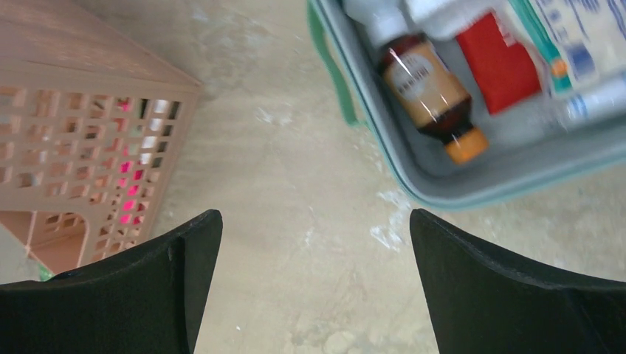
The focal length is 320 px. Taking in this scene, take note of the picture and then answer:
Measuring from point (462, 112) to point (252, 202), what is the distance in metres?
0.229

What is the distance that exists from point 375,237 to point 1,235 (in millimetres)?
647

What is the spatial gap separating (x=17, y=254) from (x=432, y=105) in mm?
695

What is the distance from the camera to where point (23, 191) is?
248mm

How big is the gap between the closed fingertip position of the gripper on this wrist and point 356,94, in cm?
10.1

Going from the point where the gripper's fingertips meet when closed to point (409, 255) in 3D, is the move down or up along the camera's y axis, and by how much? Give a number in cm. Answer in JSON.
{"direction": "down", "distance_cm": 5.4}

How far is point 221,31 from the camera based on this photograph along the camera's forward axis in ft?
1.102

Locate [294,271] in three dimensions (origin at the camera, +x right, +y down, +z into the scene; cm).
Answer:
(-2.6, 9.8, 35.1)

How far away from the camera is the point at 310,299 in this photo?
1.148ft

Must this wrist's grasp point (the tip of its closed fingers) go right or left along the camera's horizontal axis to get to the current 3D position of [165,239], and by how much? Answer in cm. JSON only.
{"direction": "left", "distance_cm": 4.9}

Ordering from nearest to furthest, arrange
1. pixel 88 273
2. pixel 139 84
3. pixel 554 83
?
pixel 88 273 < pixel 554 83 < pixel 139 84

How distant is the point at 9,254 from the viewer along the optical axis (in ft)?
1.798

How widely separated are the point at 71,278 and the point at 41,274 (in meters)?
0.612

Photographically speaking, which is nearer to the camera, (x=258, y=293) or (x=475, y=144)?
(x=475, y=144)

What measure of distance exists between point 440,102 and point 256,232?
23.5cm

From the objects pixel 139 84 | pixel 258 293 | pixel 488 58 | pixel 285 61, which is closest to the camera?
pixel 488 58

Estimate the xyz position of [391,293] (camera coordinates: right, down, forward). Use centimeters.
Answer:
(7.2, 11.0, 31.6)

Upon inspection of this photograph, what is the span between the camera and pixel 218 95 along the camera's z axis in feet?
1.147

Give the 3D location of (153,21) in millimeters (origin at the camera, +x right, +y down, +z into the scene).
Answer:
(-190, -186, 365)

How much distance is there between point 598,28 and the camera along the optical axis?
0.623ft

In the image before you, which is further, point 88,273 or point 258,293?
point 258,293

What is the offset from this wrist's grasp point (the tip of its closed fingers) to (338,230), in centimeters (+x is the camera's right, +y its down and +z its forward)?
(2.1, 3.3, 17.5)

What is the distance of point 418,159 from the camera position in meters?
0.277

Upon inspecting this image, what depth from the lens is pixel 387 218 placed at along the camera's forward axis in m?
0.305

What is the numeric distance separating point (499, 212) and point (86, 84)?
1.145 feet

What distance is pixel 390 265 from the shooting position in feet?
1.021

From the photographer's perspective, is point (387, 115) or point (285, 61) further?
point (285, 61)
